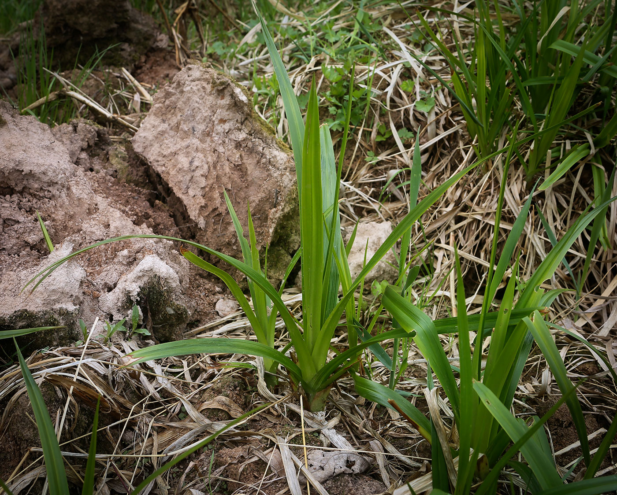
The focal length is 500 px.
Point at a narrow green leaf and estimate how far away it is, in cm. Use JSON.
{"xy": [311, 229], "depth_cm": 51.8}
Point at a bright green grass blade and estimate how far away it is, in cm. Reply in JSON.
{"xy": [224, 258], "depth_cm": 50.4}
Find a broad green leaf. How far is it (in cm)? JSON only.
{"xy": [213, 349], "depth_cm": 49.6}
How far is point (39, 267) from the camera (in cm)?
63.2
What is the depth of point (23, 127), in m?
0.75
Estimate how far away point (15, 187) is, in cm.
69.7
